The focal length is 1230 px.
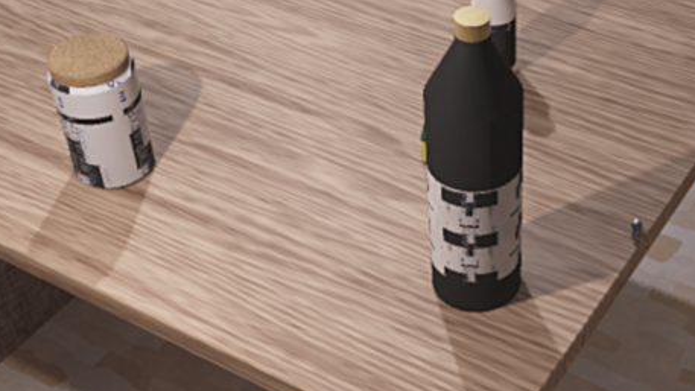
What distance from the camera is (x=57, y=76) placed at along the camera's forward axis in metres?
1.276

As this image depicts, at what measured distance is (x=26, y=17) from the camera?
5.365 ft

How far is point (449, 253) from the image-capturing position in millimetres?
1143

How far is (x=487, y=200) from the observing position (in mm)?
1088

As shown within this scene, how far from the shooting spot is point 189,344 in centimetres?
121.0

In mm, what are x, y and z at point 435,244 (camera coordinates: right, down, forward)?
(83, 46, 1156)

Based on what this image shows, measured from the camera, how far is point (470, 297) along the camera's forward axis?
1171 millimetres

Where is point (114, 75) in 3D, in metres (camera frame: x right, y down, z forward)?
(-0.235, -0.122, 1.279)

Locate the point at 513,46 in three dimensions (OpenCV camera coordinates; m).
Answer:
(0.194, -0.175, 1.432)

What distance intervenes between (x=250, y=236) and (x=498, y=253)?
0.285 m

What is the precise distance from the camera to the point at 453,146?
105.3 cm

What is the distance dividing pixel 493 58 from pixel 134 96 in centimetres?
44.8

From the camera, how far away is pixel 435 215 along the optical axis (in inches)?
44.43

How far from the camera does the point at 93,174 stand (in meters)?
1.347

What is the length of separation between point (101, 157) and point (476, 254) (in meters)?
0.436
